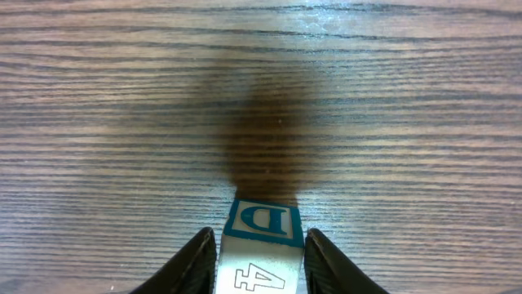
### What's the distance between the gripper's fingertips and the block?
0.2 inches.

